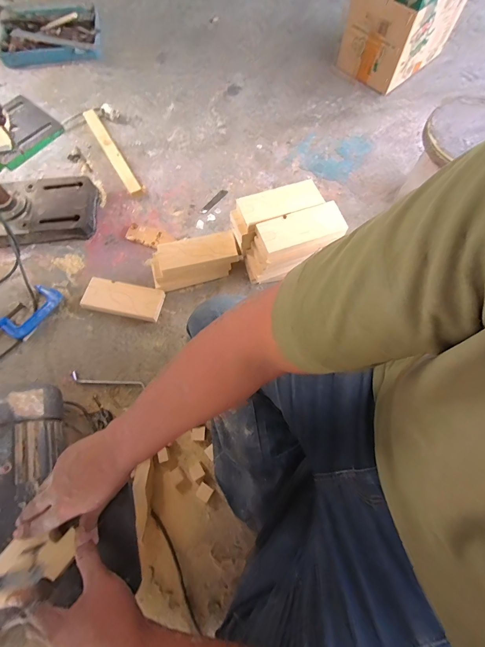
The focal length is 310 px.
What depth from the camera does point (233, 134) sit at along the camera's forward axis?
94.4cm

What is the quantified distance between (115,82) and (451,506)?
52.38 inches

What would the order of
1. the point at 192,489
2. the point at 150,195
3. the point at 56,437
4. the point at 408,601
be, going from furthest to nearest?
the point at 150,195
the point at 192,489
the point at 56,437
the point at 408,601

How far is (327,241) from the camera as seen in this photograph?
63.3 cm

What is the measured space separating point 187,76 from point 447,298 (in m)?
1.220

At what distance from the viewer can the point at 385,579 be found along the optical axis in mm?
334

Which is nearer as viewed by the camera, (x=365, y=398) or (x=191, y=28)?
(x=365, y=398)

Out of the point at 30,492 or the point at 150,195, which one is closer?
the point at 30,492

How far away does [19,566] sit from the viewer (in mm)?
356

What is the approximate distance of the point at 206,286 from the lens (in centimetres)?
75.9

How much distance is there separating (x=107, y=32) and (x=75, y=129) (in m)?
0.397

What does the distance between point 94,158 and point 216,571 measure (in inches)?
42.63

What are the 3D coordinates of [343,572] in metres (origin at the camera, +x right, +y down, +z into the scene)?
(0.114, 0.280, 0.349)

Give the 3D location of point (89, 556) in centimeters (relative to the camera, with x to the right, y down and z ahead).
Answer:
(-18.7, 28.4, 37.7)

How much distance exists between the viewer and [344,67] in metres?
1.020

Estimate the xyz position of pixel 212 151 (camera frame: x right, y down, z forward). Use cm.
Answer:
(-8.8, -50.6, 91.3)

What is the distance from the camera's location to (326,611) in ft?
1.088

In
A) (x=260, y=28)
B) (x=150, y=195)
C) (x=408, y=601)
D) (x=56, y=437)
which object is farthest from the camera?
(x=260, y=28)

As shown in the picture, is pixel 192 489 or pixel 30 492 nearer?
pixel 30 492

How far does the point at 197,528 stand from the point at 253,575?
0.212 metres

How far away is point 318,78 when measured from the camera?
40.51 inches

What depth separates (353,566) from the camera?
34.9cm

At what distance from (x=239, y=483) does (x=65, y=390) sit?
1.340ft
